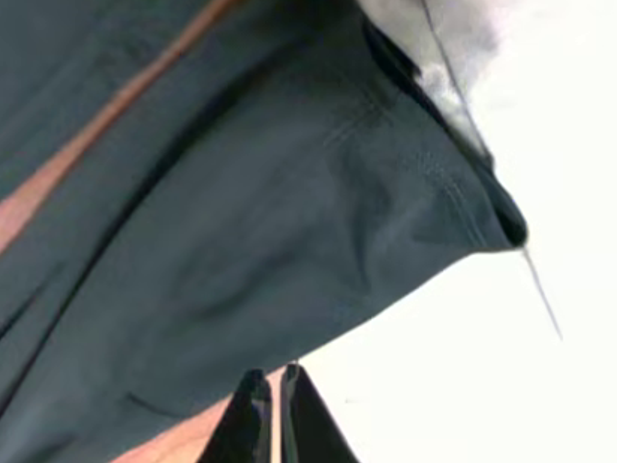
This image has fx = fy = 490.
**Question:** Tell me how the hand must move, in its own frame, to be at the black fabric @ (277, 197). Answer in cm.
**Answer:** 0.2 cm to the right, 0.4 cm up, 10.4 cm forward.

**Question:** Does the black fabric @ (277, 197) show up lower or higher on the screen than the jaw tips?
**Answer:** Higher.

